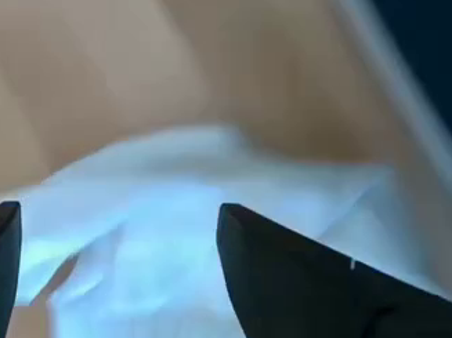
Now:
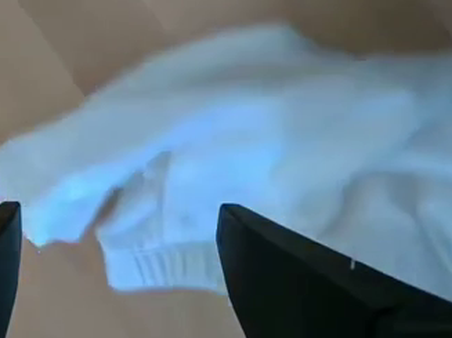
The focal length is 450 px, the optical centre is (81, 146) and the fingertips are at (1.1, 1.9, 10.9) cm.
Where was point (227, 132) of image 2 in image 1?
[176, 213]
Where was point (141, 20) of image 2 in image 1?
[107, 110]
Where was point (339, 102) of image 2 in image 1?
[270, 197]
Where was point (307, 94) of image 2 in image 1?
[244, 188]
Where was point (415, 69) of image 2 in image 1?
[329, 174]
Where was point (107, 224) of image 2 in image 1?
[61, 289]
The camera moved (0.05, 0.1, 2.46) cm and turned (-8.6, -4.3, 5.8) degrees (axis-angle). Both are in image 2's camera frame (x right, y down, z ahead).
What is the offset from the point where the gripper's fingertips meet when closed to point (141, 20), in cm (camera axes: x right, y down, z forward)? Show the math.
Match in image 1: (107, 110)
Lens distortion: small
Without the rotation = (107, 110) rotated by (8.6, 4.3, -5.8) degrees = (135, 36)
Parallax in y = 36 − 20 = 16 px
Pixels from centre = 36 − 146 = -110 px
Depth = (focal length × move down − pixels from centre × move ahead) / parallax = (450 × 0.1 − (-110) × 2.46) / 16 = (45 − (-270.6)) / 16 = 315.6 / 16 = 19.7 cm
Right of the camera = (x − centre x) × depth / focal length = (141 − 81) × 19.7 / 450 = 2.6 cm
Down from the camera = (y − centre y) × depth / focal length = (20 − 146) × 19.7 / 450 = -5.5 cm
Offset = (right, down, depth) − fingertips = (2.6, -5.5, 19.7) − (1.1, 1.9, 10.9) = (1.5, -7.4, 8.8) cm
Between the fingers? no
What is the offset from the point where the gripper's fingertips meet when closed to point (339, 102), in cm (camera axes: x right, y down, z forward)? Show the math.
Match in image 1: (270, 197)
Lens distortion: small, but the parallax is too slight for a reliable depth
Depth by eye ≈ 19.5 cm
Right of the camera = (x − centre x) × depth / focal length = (339 − 81) × 19.5 / 450 = 11.2 cm
Down from the camera = (y − centre y) × depth / focal length = (102 − 146) × 19.5 / 450 = -1.9 cm
Offset = (right, down, depth) − fingertips = (11.2, -1.9, 19.5) − (1.1, 1.9, 10.9) = (10.1, -3.8, 8.6) cm
Between the fingers? no
